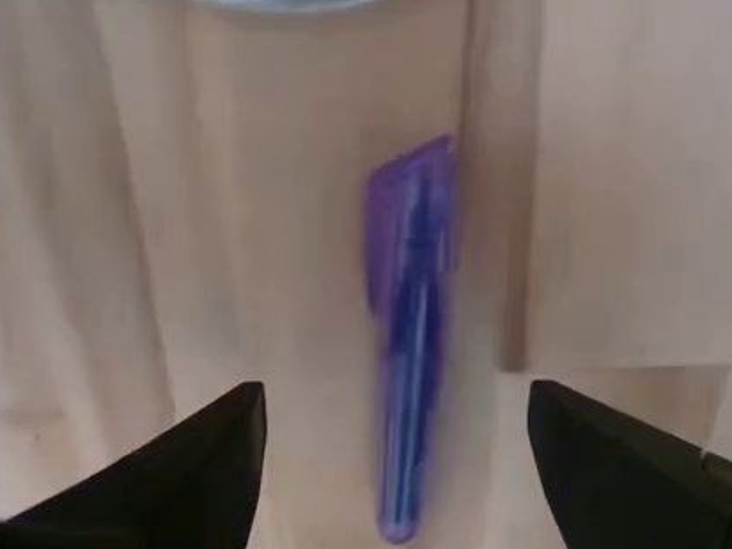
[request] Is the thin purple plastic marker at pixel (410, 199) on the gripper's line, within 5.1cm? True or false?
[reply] True.
